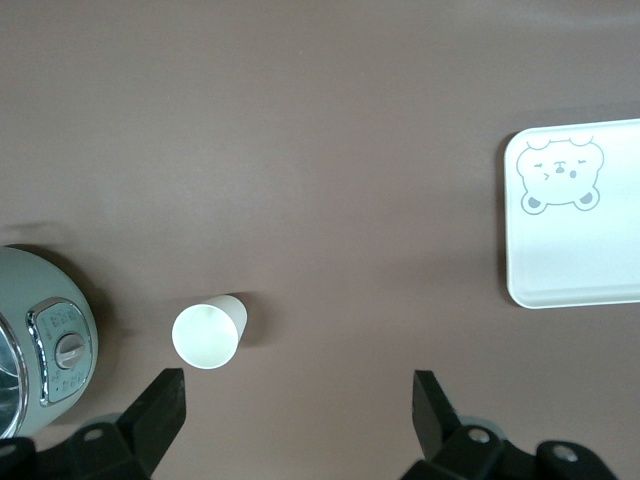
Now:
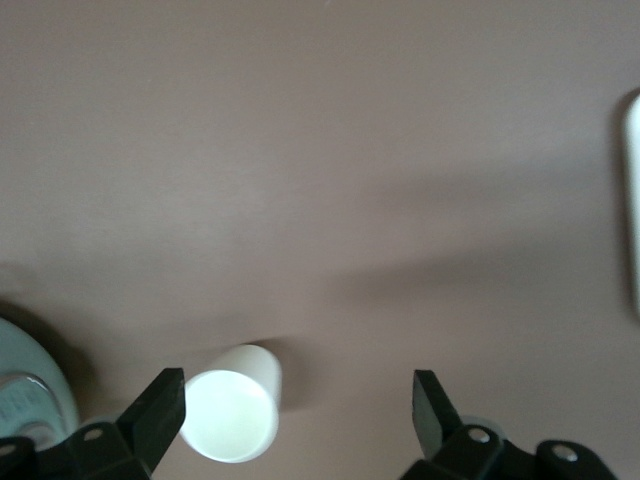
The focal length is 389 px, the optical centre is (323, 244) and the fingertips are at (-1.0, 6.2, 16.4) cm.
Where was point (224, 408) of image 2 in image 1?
[203, 331]
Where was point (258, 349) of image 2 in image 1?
[233, 298]
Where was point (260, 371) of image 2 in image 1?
[232, 311]
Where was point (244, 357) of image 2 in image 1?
[222, 301]
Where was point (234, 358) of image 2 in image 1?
[215, 301]
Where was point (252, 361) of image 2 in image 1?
[227, 304]
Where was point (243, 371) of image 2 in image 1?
[220, 307]
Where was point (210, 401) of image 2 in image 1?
[193, 324]
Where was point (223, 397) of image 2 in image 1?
[203, 324]
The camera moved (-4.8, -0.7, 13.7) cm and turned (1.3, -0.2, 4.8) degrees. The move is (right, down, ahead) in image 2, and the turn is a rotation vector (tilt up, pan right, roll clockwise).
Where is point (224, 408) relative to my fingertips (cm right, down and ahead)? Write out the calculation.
Match in image 1: (203, 331)
Lens distortion: small
Without the rotation = (203, 331) rotated by (-1.3, 0.2, -4.8) degrees = (212, 350)
Parallax in y = 350 - 408 = -58 px
Pixels from centre = 350 - 244 = 106 px
Depth = (focal length · move down - pixels from centre · move ahead) / parallax = (389 · (-0.7) - 106 · 13.7) / (-58) = (-272.3 - 1452.2) / (-58) = -1724.5 / (-58) = 29.7 cm
Right of the camera = (x - centre x) · depth / focal length = (224 - 323) · 29.7 / 389 = -7.6 cm
Down from the camera = (y - centre y) · depth / focal length = (408 - 244) · 29.7 / 389 = 12.5 cm
From the fingertips = (right, down, depth) - fingertips = (-7.6, 12.5, 29.7) - (-1.0, 6.2, 16.4) = (-6.6, 6.3, 13.3) cm
Would closing now pinch that exact spot? no
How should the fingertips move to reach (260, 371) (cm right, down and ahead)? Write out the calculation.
Match in image 1: (232, 311)
Lens distortion: small
Without the rotation = (232, 311) rotated by (-1.3, 0.2, -4.8) degrees = (239, 327)
Parallax in y = 327 - 371 = -44 px
Pixels from centre = 327 - 244 = 83 px
Depth = (focal length · move down - pixels from centre · move ahead) / parallax = (389 · (-0.7) - 83 · 13.7) / (-44) = (-272.3 - 1137.1) / (-44) = -1409.4 / (-44) = 32.0 cm
Right of the camera = (x - centre x) · depth / focal length = (260 - 323) · 32.0 / 389 = -5.2 cm
Down from the camera = (y - centre y) · depth / focal length = (371 - 244) · 32.0 / 389 = 10.4 cm
From the fingertips = (right, down, depth) - fingertips = (-5.2, 10.4, 32.0) - (-1.0, 6.2, 16.4) = (-4.2, 4.2, 15.6) cm
Would closing now pinch that exact spot? no
